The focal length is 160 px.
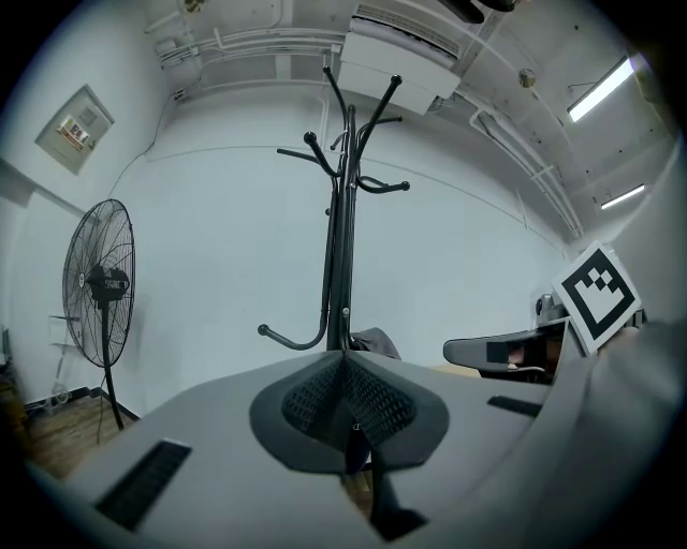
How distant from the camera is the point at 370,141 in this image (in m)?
1.19

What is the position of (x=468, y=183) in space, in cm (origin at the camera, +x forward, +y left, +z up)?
(134.1, -130.7, 92.7)

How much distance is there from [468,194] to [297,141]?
1645 mm

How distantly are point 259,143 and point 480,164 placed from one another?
249.3 centimetres

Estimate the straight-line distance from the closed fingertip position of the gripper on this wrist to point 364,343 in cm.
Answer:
23.2

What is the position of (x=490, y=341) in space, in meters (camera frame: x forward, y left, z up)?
(0.112, -0.133, -0.064)

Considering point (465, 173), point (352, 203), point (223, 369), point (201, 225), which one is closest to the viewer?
point (352, 203)

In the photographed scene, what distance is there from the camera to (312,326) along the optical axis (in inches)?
32.07

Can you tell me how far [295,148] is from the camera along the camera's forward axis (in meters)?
1.04

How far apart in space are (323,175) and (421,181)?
815mm

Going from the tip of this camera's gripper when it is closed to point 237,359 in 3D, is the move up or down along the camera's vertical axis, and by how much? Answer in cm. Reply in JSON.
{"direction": "down", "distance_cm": 40.8}

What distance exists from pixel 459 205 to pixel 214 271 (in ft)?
6.36

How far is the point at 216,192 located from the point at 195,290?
25.58 inches

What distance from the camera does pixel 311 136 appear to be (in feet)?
0.75

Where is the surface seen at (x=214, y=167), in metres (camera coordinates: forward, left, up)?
(0.890, 0.959, 0.772)

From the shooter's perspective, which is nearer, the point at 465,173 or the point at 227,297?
the point at 227,297

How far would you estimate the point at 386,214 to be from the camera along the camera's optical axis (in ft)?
3.46

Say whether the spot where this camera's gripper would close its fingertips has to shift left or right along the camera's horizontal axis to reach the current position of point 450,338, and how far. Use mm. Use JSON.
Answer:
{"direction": "right", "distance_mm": 735}

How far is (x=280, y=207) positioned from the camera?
3.004 ft

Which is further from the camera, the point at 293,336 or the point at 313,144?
the point at 293,336

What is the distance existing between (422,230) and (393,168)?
0.56 m

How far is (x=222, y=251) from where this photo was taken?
80.2 centimetres

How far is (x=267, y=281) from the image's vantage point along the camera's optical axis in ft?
2.68

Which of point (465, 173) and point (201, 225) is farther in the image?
point (465, 173)

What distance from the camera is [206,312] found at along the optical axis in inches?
28.29

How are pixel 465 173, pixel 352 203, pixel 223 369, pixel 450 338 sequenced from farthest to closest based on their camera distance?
pixel 465 173, pixel 450 338, pixel 223 369, pixel 352 203

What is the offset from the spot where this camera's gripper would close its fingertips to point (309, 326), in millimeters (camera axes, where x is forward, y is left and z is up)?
(702, 186, -231)
